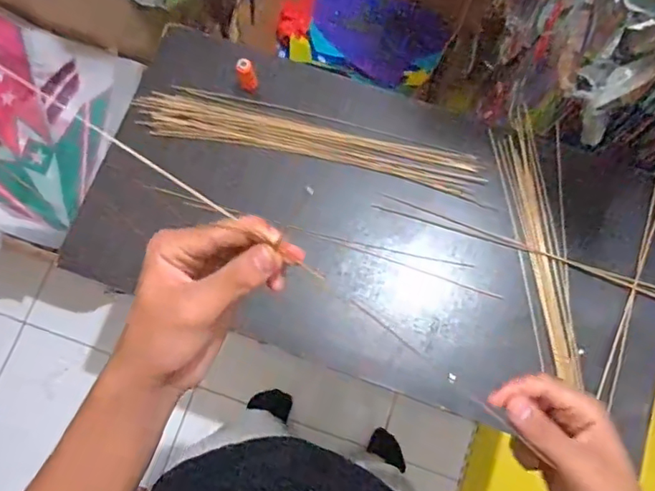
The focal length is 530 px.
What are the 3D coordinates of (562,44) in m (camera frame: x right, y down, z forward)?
(0.371, -0.317, 0.847)

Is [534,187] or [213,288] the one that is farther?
[534,187]

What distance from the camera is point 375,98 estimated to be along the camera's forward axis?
57.26 inches

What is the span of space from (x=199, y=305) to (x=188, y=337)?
0.022 m

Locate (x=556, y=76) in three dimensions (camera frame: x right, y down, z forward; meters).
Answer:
(0.365, -0.270, 0.855)

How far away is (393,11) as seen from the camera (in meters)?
1.399

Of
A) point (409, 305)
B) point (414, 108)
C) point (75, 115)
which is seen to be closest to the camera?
point (409, 305)

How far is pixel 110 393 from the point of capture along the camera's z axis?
331mm

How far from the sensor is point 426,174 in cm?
74.2

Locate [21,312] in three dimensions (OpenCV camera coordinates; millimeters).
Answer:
(-855, 188, 1484)

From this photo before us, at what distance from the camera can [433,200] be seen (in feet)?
2.426

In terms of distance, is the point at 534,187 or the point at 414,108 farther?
the point at 414,108

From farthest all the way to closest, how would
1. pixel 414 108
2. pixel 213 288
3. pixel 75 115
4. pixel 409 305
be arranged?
pixel 414 108 > pixel 75 115 > pixel 409 305 > pixel 213 288

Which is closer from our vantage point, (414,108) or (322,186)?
(322,186)

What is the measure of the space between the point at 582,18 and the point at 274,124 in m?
0.487

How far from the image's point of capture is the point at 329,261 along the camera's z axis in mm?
703

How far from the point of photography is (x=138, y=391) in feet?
1.091

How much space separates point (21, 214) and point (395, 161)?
0.752 m

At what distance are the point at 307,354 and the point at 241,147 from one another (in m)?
0.310

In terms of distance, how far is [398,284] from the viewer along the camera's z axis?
706mm

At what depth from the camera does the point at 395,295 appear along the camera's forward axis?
2.310 ft

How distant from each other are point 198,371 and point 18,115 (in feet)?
3.004

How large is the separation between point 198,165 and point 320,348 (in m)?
0.315
